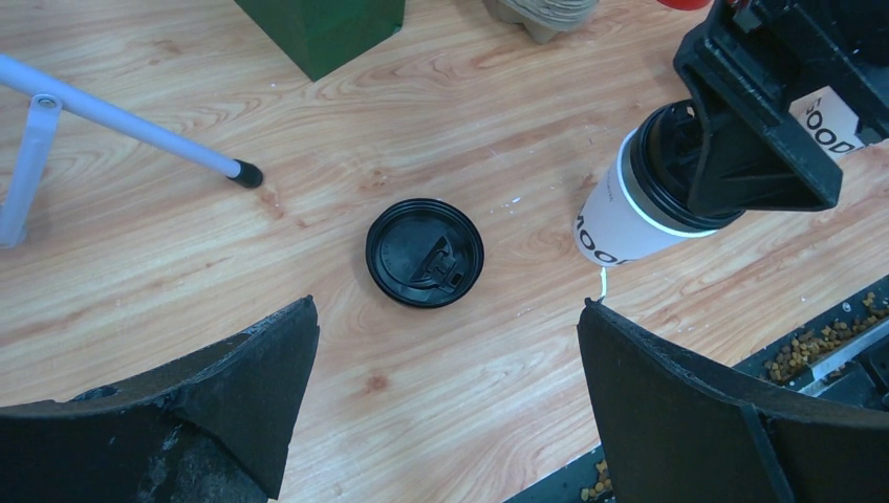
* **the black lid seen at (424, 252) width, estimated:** 92 mm.
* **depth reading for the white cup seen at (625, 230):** 326 mm.
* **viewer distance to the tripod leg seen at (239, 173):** 348 mm.
